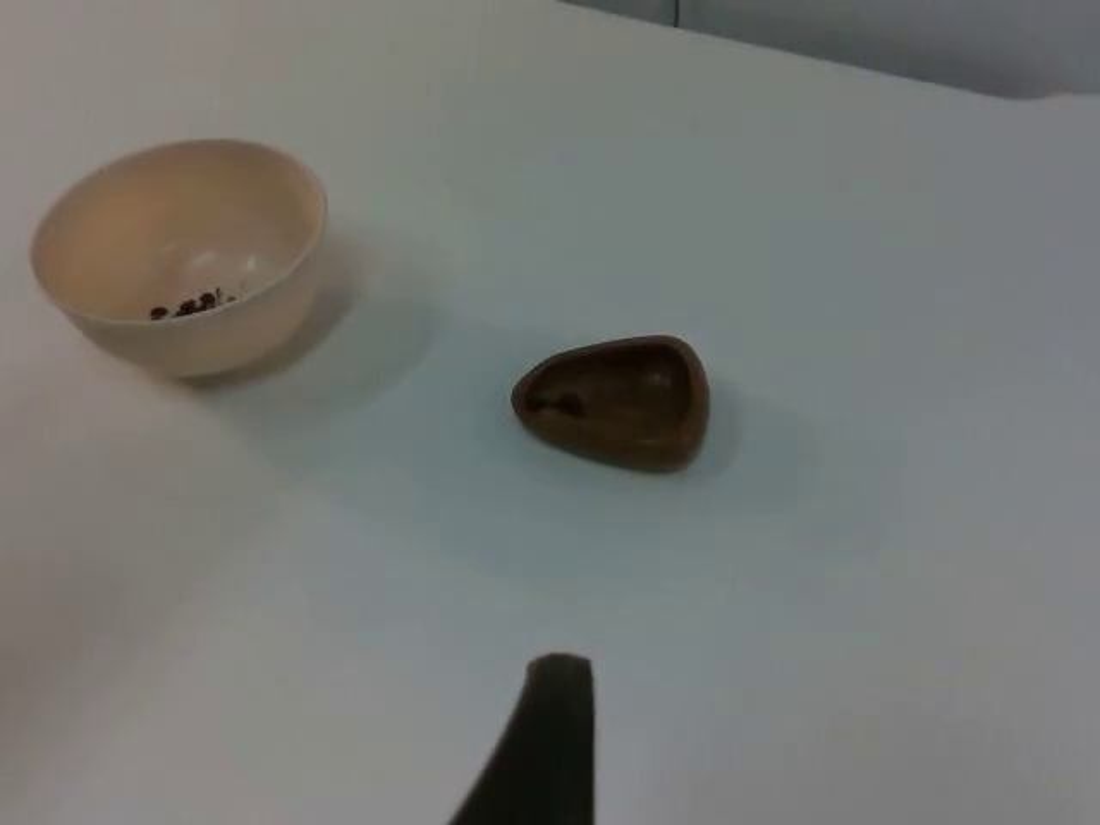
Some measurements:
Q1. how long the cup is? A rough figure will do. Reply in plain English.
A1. I'd put the cup at 95 millimeters.

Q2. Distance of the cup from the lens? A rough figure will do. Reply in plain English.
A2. I'd estimate 517 millimeters.

